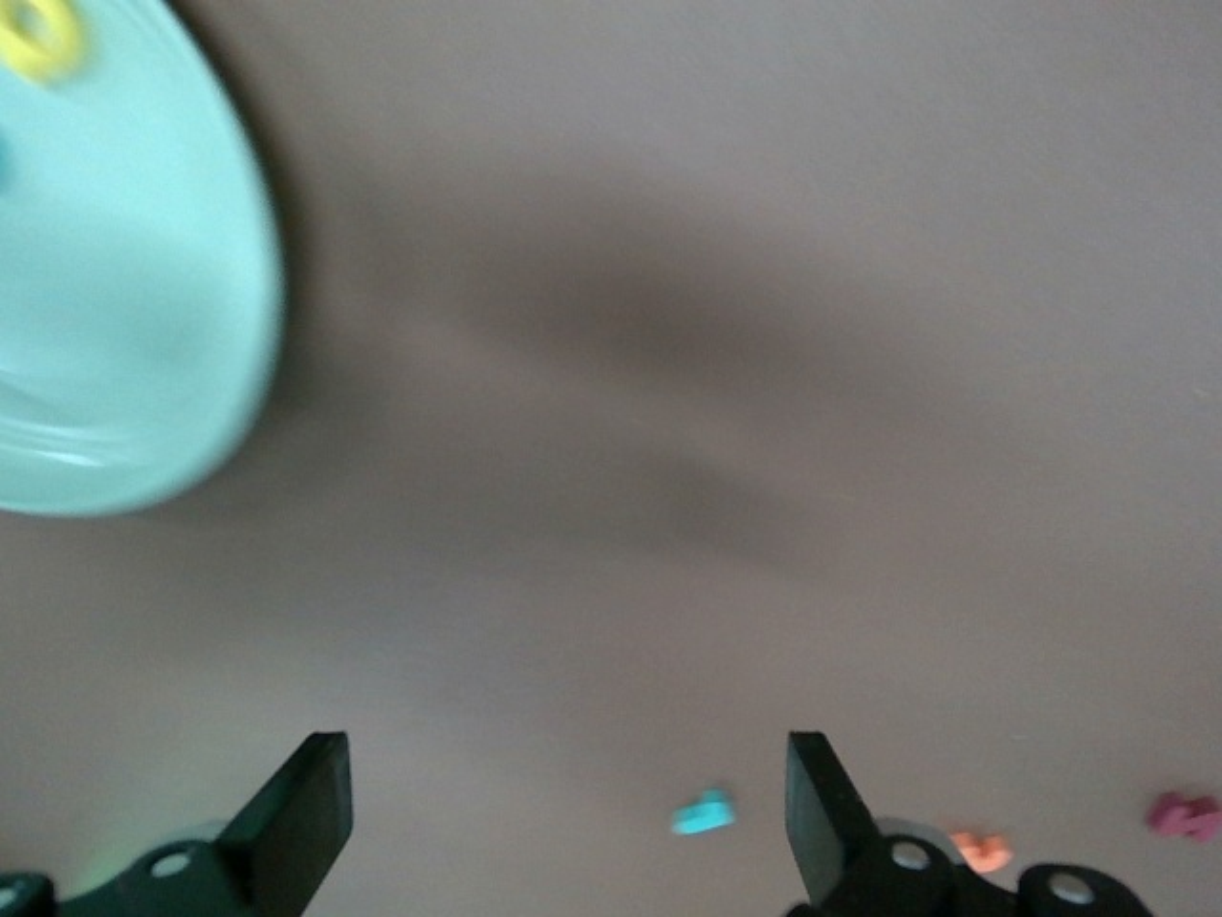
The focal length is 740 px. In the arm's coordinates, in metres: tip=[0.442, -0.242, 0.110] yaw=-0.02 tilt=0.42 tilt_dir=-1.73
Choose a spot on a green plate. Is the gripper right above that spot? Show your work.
Green plate: at (142, 266)
Spot straight below the gripper: (606, 482)
Error right in the image ≈ -0.148 m
Error up in the image ≈ 0.079 m
Image right, in the arm's axes = (cos(yaw), sin(yaw)) = (cos(-0.02), sin(-0.02)) = (1.000, -0.020)
Image up, in the arm's axes = (-sin(yaw), cos(yaw)) = (0.020, 1.000)
Move = error right * image right + error up * image up = -0.148 * (1.000, -0.020) + 0.079 * (0.020, 1.000) = (-0.146, 0.082) m
Target = tip + move = (0.442, -0.242) + (-0.146, 0.082) = (0.296, -0.160) m
Length of the move = sqrt((-0.146)^2 + 0.082^2) = 0.167 m
Lined up (within 0.02 m)? 0.167 >= 0.02, so no
